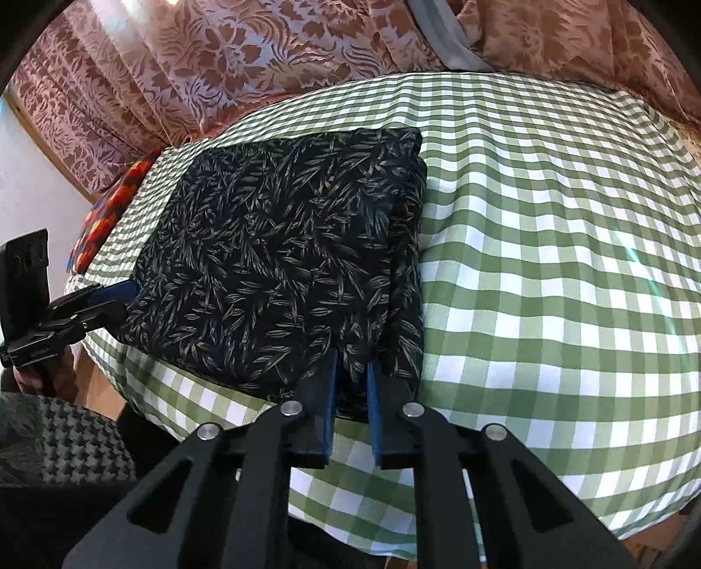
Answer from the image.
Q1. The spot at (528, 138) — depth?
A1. 0.197 m.

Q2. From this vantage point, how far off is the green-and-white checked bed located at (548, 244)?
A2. 0.145 m.

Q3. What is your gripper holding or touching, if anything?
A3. Seemingly the near edge of the dark leaf-print cloth

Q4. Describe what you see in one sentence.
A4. A folded dark cloth with a leaf pattern lies on a green-and-white checked sheet in front of my open-jawed gripper, with shiny brown patterned fabric behind and a hand holding another gripper at the left.

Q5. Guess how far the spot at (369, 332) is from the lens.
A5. 0.119 m.

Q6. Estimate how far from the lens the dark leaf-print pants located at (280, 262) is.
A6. 0.149 m.

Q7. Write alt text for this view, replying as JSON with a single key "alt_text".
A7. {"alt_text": "Wrist-camera view of a folded leaf-print cloth on a checked bed, with gripper jaws at the bottom and a second gripper at the left edge."}

